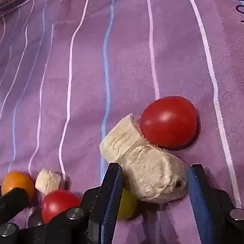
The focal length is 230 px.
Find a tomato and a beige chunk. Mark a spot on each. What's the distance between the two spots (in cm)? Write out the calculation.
Tomato: at (168, 122), depth ≈ 12.6 cm
Beige chunk: at (158, 176), depth ≈ 11.4 cm
Difference across the image ≈ 2.8 cm
Depth difference = 12.6 − 11.4 = 1.2 cm
Straight-line distance = √(difference across the image² + depth difference²) = √(2.8² + 1.2²) = 3.0 cm
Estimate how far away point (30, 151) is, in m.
0.202
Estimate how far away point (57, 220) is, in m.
0.071
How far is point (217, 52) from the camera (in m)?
0.149
